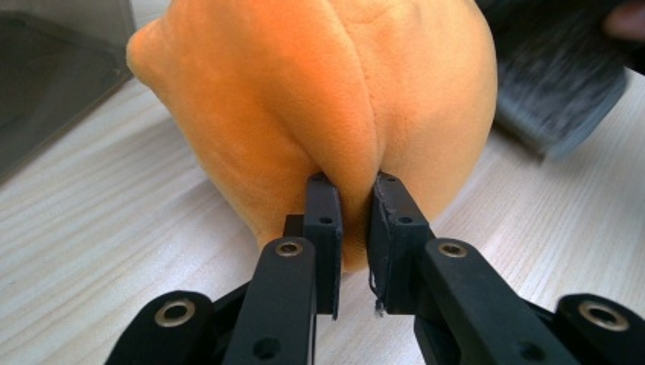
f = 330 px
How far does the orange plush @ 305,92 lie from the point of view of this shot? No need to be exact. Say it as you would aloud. Eight centimetres.
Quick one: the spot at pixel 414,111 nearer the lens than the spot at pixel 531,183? Yes.
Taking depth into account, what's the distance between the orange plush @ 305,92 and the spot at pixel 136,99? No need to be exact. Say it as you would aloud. Sixteen centimetres.
